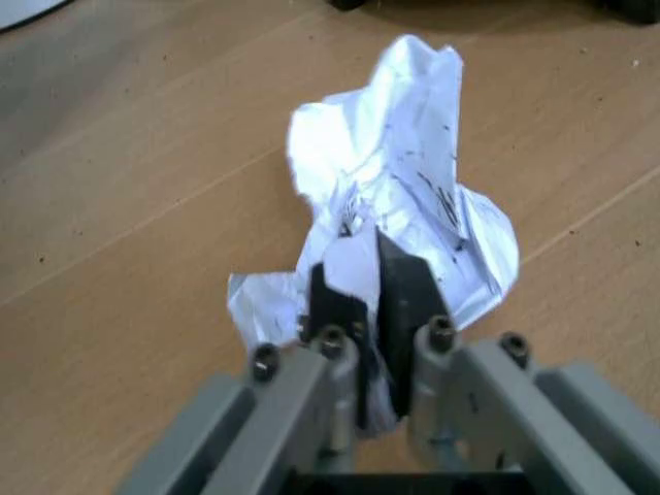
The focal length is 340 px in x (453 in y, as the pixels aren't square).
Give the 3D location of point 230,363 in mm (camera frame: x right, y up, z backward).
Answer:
(-51, -44, -171)

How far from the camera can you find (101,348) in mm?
192

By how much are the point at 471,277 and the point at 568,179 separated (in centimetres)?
9.3

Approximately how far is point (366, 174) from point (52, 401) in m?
0.195

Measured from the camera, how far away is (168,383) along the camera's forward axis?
17.2 cm

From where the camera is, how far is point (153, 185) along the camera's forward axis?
259mm

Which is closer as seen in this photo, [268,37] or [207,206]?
[207,206]

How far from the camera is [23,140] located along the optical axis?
1.127 feet

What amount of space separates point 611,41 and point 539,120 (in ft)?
0.277

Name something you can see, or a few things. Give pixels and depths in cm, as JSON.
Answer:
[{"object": "crumpled white paper ball", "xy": [397, 195], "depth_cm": 15.6}]

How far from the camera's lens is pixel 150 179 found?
10.40 inches

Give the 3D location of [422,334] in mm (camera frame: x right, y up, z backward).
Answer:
(26, -18, -94)

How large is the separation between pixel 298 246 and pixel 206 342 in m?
0.065

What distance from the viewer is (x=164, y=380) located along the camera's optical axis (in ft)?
0.570

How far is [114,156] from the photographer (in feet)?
0.959

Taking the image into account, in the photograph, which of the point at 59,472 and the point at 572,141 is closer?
the point at 59,472

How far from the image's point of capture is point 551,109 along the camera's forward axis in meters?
0.213

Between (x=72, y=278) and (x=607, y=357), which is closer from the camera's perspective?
(x=607, y=357)
